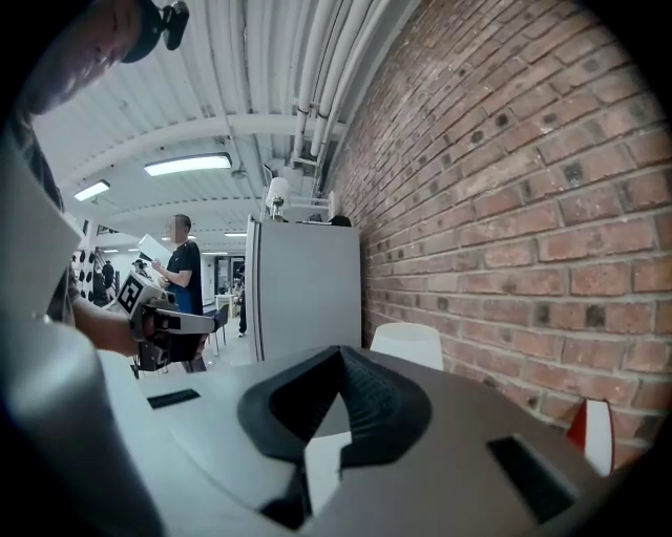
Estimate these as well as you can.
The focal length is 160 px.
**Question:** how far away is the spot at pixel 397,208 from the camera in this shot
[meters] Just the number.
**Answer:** 0.601

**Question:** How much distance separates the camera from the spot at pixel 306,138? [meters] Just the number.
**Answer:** 1.350

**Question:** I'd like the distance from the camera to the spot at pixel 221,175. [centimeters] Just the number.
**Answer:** 197.9

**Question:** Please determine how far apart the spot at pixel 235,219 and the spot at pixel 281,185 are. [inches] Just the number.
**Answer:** 122.7

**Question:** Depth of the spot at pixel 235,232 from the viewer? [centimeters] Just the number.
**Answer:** 336.0

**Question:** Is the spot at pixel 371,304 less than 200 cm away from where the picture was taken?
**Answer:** Yep

